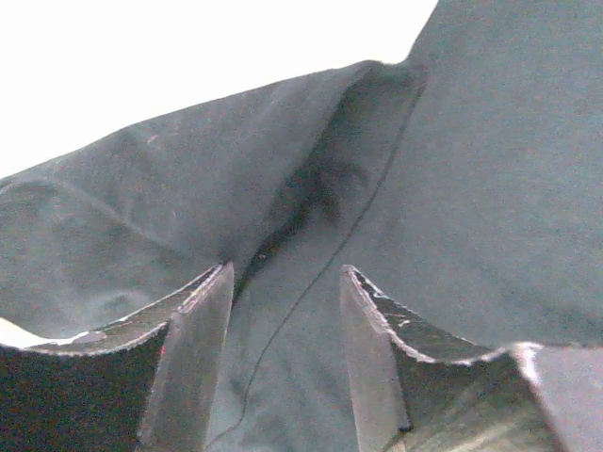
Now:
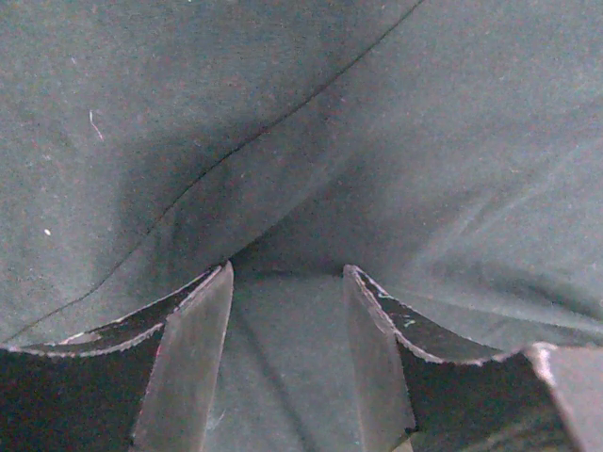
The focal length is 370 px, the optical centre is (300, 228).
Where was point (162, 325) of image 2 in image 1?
on the gripper
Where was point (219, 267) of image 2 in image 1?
on the gripper
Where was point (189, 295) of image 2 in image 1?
on the gripper
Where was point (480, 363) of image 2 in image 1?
on the gripper
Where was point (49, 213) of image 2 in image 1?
[123, 307]
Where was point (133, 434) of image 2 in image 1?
on the gripper
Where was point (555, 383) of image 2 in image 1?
on the gripper
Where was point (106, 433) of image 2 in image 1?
on the gripper
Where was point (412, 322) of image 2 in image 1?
on the gripper
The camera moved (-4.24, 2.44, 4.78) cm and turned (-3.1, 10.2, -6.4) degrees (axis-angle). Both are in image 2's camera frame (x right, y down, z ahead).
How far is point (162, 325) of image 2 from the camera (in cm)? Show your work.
In image 1: it moves with the camera, so can't triangulate
Depth ≈ 8.3 cm
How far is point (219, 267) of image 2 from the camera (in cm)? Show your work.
In image 1: it moves with the camera, so can't triangulate
Depth ≈ 13.6 cm
